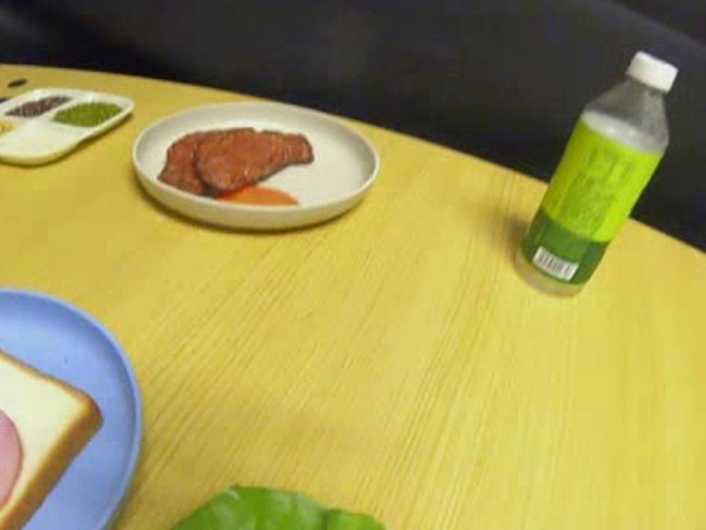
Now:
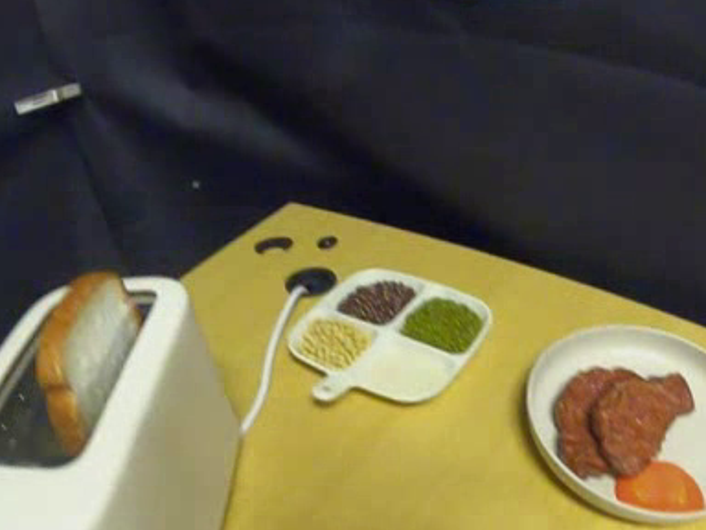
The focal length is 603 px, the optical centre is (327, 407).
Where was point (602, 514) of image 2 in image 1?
[196, 224]
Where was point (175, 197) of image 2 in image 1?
out of view
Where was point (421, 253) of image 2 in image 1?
[95, 81]
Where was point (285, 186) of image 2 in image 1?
[1, 54]
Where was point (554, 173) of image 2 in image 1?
[214, 4]
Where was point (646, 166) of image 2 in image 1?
out of view
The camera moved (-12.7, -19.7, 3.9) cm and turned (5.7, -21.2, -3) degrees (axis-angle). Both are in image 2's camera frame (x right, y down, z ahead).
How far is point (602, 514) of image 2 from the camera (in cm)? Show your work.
Same point in image 1: (196, 224)
Lens distortion: too large to triangulate
Depth ≈ 39.9 cm
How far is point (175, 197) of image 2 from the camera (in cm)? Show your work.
Same point in image 1: out of view, so can't triangulate
Depth ≈ 93.1 cm
